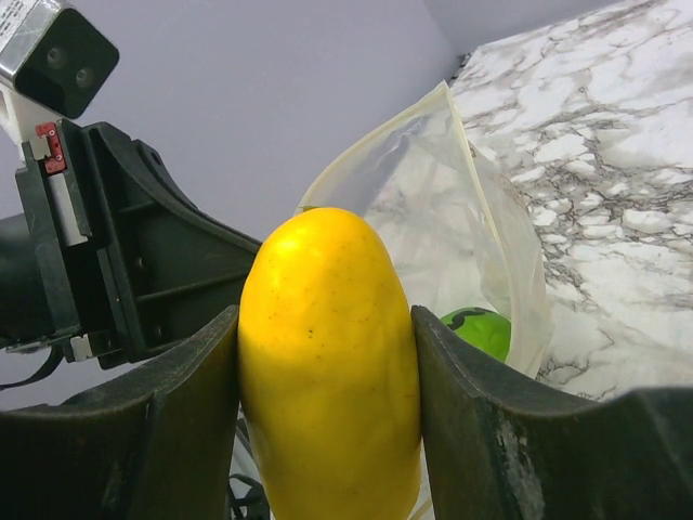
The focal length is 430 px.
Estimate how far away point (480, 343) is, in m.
0.311
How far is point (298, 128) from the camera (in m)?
0.641
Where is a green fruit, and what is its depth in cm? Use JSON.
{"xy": [482, 327], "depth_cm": 31.8}
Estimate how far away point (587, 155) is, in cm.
44.3
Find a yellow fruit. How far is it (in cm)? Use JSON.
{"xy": [328, 368], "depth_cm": 10.7}
